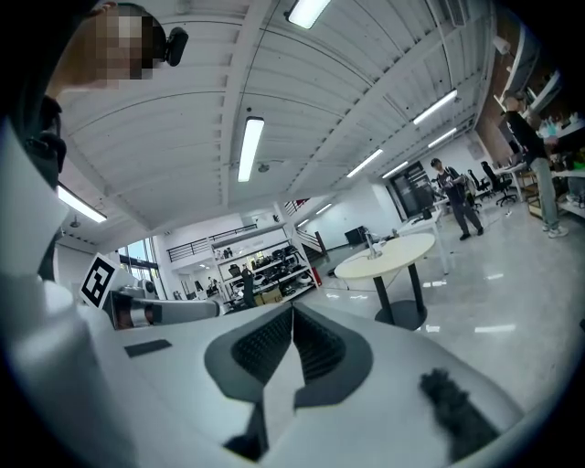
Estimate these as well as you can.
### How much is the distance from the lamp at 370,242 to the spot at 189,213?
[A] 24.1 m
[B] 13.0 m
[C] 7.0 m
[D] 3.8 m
D

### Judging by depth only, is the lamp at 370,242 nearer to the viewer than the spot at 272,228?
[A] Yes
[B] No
A

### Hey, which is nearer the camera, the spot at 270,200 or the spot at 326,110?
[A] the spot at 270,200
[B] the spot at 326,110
B

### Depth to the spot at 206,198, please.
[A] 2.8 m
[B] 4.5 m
A

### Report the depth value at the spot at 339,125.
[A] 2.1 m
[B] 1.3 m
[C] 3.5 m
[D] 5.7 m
A

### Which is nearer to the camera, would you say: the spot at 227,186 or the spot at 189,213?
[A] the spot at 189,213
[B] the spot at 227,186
B

